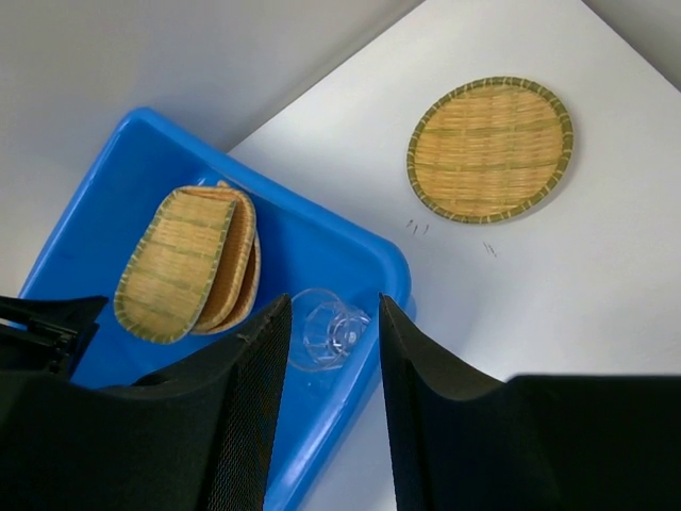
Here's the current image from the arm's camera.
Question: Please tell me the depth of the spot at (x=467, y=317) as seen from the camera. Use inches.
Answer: Around 17 in.

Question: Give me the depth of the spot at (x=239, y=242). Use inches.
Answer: Approximately 21 in.

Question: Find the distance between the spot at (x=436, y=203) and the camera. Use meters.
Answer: Approximately 0.48 m.

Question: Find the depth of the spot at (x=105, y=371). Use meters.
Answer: Close to 0.58 m.

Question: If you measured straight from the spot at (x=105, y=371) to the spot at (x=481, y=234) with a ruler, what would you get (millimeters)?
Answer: About 539 mm, straight-line.

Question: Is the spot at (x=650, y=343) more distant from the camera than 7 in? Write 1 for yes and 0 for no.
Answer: 1

